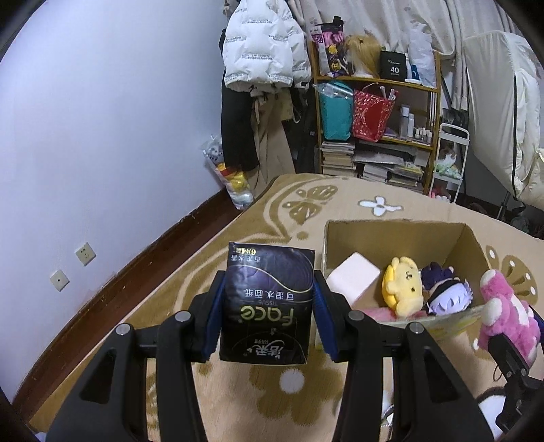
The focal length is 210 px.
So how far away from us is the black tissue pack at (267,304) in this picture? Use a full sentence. The black tissue pack at (267,304) has a depth from the camera of 9.5 centimetres.
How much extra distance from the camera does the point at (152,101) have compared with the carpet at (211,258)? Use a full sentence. Relative to the carpet at (211,258), the point at (152,101) is further back by 38.9 centimetres.
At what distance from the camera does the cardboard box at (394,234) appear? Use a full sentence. The cardboard box at (394,234) has a depth from the camera of 26.0 centimetres.
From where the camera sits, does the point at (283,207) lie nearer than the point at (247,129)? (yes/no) Yes.
